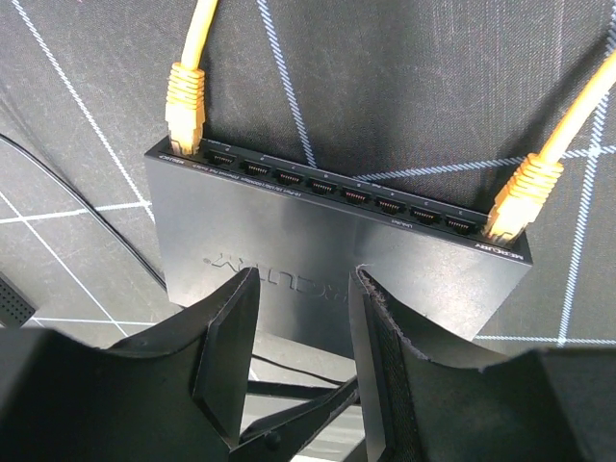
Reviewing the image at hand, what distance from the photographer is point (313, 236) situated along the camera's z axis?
15.9 cm

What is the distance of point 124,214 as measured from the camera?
0.721 feet

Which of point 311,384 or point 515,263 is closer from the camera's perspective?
point 515,263

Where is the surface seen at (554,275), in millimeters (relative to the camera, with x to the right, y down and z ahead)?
(110, 20, 168)

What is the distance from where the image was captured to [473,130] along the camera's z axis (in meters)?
0.14

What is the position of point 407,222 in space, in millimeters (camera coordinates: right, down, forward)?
(38, -3, 146)

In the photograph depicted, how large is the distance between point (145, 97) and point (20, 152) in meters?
0.10

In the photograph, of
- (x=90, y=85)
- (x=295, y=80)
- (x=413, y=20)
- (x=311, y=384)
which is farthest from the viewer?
(x=311, y=384)

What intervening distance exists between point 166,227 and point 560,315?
19.5cm

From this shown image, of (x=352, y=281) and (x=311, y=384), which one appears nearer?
(x=352, y=281)

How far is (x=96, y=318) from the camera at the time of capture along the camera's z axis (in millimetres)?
317

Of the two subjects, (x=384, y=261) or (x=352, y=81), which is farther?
(x=384, y=261)

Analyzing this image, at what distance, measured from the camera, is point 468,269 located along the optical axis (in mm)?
148

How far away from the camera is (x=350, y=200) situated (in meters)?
0.15

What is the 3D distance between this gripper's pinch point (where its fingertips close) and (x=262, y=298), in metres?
0.05

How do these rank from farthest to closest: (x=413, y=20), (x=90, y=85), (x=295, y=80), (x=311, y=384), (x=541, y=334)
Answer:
(x=311, y=384), (x=541, y=334), (x=90, y=85), (x=295, y=80), (x=413, y=20)

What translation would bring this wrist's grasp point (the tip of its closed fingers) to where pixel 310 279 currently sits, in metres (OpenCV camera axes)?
(0.003, 0.005, 0.027)

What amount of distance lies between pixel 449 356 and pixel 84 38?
0.589ft

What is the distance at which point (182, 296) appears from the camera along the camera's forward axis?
0.21 metres

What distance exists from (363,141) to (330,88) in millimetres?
25

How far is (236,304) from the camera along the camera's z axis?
0.10m

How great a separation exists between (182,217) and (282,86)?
73mm

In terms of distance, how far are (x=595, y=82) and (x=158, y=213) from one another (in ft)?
0.56

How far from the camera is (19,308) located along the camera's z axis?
32.6 cm

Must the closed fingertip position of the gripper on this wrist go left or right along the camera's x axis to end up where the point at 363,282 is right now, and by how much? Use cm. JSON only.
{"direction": "right", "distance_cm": 2.1}

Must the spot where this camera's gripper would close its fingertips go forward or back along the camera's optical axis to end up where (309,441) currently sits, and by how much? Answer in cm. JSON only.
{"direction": "forward", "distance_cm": 3.1}

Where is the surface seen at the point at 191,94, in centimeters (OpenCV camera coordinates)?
(-4.5, -5.2, 14.3)
